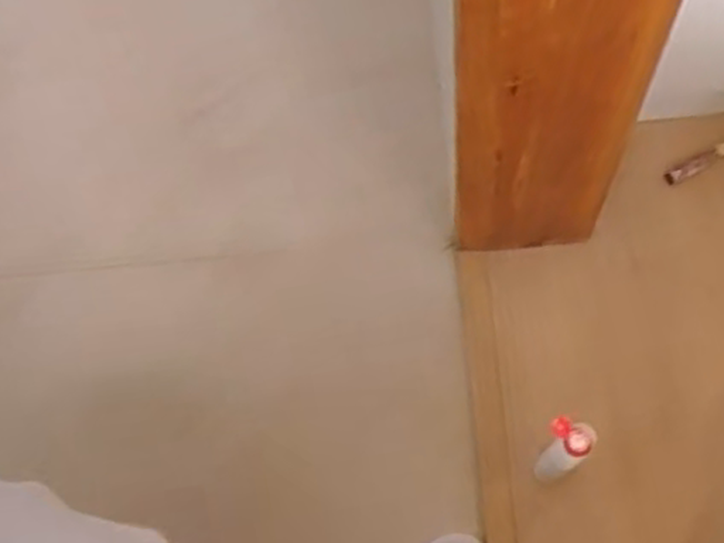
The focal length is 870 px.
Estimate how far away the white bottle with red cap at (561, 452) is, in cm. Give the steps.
Edge pixels: (567, 418), (542, 480)
True size ≈ 8.9 cm
Apparent size = √((567 − 542)² + (480 − 418)²) = 67 px
Depth = focal length × true size / apparent size = 870 × 8.9 / 67 = 115.6 cm
